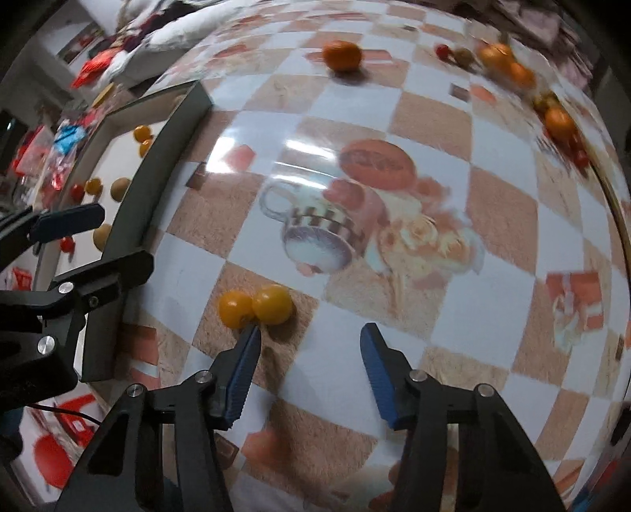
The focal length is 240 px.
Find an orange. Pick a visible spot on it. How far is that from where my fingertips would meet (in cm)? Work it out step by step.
Where the fingertips would meet: pixel (311, 335), depth ≈ 12.9 cm
Orange: pixel (235, 312), depth ≈ 12.3 cm
Forward = object depth − fingertip depth = 12.3 − 12.9 = -0.6 cm
Right of the fingertips ≈ -4.0 cm
Down from the fingertips ≈ -1.4 cm
Total distance = √(forward² + right² + down²) = √((-0.6)² + (-4.0)² + (-1.4)²) = 4.3 cm
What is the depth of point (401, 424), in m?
0.06
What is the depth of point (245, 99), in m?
0.18
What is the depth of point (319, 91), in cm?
17.1
